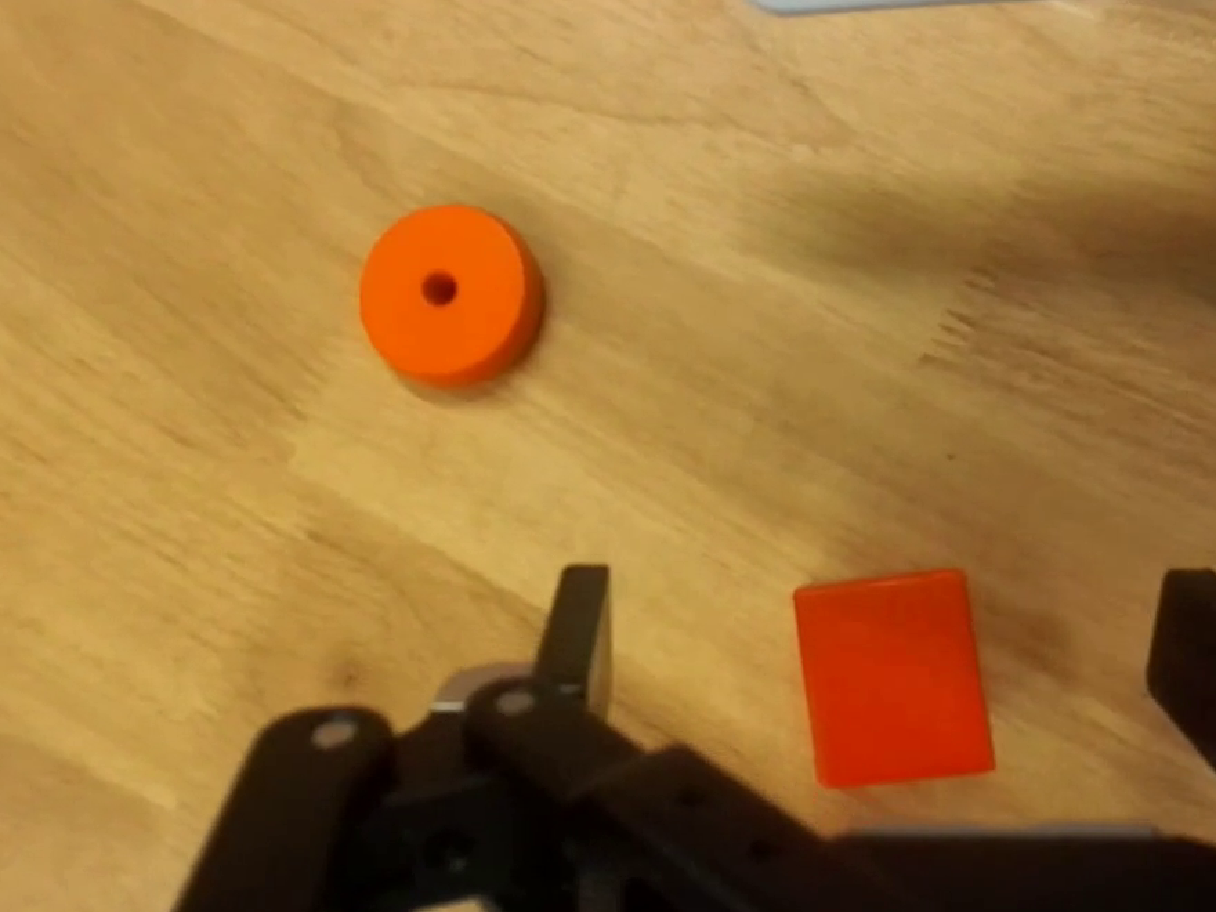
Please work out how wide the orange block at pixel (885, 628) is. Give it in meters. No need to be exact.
0.03 m

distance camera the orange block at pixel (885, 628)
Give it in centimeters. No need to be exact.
16 cm

